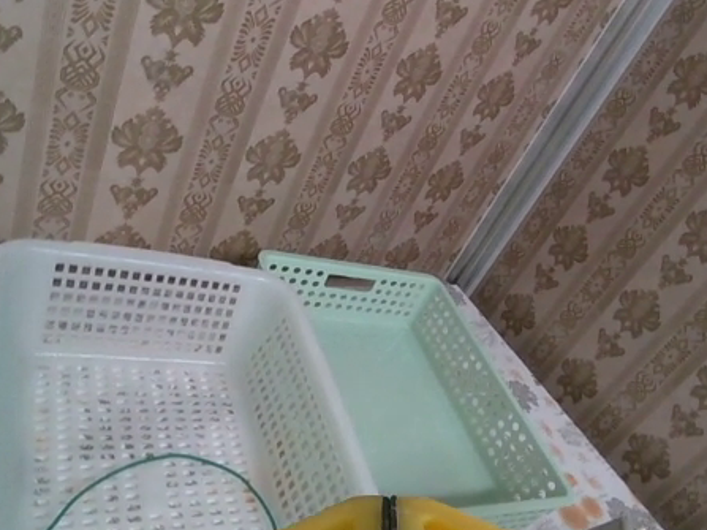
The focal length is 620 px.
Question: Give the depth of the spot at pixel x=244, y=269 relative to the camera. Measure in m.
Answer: 0.606 m

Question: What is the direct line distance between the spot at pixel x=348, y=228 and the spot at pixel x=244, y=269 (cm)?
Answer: 25.9 cm

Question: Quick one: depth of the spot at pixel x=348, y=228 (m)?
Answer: 0.839 m

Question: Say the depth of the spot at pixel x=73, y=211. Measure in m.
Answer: 0.619 m

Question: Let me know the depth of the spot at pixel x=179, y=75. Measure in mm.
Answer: 582 mm

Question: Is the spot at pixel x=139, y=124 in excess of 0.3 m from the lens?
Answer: Yes

